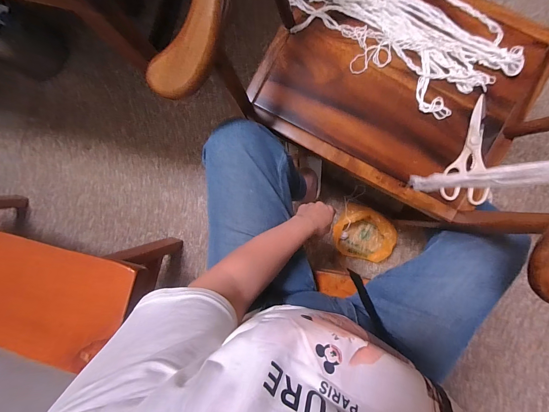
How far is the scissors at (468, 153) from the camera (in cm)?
50.7
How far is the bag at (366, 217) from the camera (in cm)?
88.7
